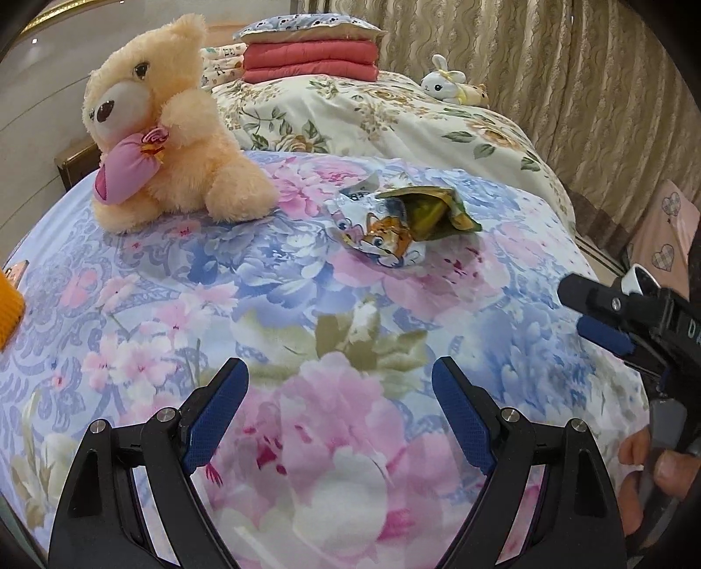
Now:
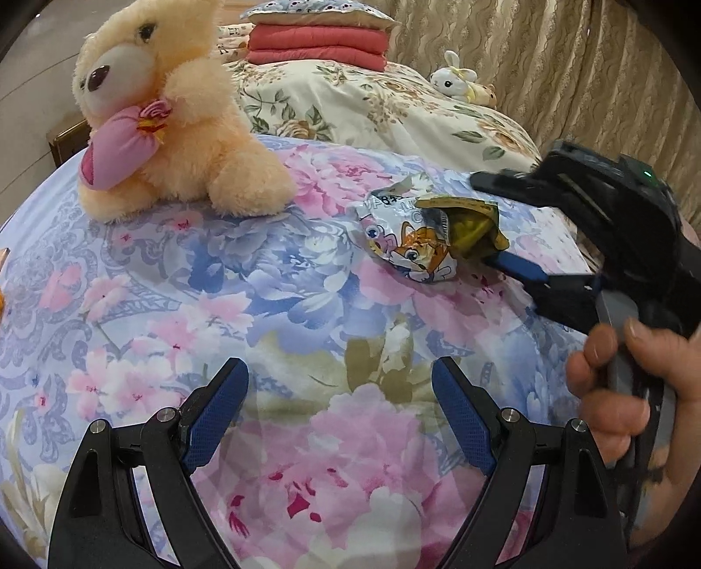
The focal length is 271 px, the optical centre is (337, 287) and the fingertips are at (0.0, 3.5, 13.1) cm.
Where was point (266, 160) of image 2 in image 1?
[250, 171]
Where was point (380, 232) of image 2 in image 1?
[348, 224]
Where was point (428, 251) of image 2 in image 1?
[392, 237]
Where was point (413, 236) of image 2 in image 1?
[377, 225]
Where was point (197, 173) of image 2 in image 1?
[195, 187]
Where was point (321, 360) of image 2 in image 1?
[294, 333]
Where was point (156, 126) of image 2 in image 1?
[156, 149]
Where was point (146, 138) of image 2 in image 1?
[149, 160]
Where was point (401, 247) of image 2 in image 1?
[367, 235]
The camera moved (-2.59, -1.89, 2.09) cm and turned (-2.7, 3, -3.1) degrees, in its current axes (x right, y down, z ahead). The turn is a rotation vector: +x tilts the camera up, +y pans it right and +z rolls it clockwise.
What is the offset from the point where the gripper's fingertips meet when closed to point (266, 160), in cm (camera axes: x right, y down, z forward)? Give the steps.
Match in image 1: (250, 171)
Lens distortion: too large to triangulate
Depth by eye ≈ 17.9 cm
Right of the camera ≈ -5.2 cm
Down from the camera ≈ -9.4 cm
From the fingertips = (right, down, depth) − fingertips = (-5.2, -9.4, 17.9) − (0.0, 3.5, 13.1) = (-5.2, -12.9, 4.8) cm
Would closing now pinch that exact spot? no
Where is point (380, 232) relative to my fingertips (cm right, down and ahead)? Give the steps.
Match in image 1: (348, 224)
Lens distortion: small
Corrected for the turn = (348, 224) rotated by (2.7, -3, 3.1) degrees = (338, 211)
Disparity in x = 338 − 380 = -42 px
Pixels from centre = 338 − 337 = 1 px
Depth = (focal length × move right − pixels from centre × move ahead) / disparity = (271 × (-2.59) − 1 × 2.09) / (-42) = (-701.89 − 2.09) / (-42) = -703.98 / (-42) = 16.8 cm
Right of the camera = (x − centre x) × depth / focal length = (380 − 337) × 16.8 / 271 = 2.7 cm
Down from the camera = (y − centre y) × depth / focal length = (232 − 287) × 16.8 / 271 = -3.4 cm
From the fingertips = (right, down, depth) − fingertips = (2.7, -3.4, 16.8) − (0.0, 3.5, 13.1) = (2.7, -6.9, 3.7) cm
Would closing now pinch that exact spot? no
